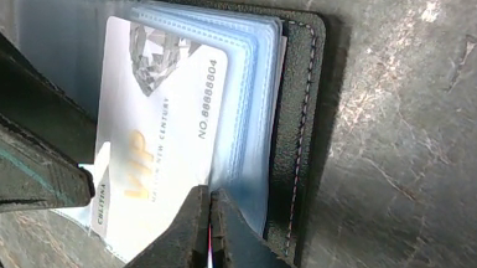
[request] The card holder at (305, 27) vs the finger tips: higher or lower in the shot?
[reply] higher
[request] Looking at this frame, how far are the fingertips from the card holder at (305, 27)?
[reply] 5.8 cm
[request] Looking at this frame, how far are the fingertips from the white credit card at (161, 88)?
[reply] 3.8 cm
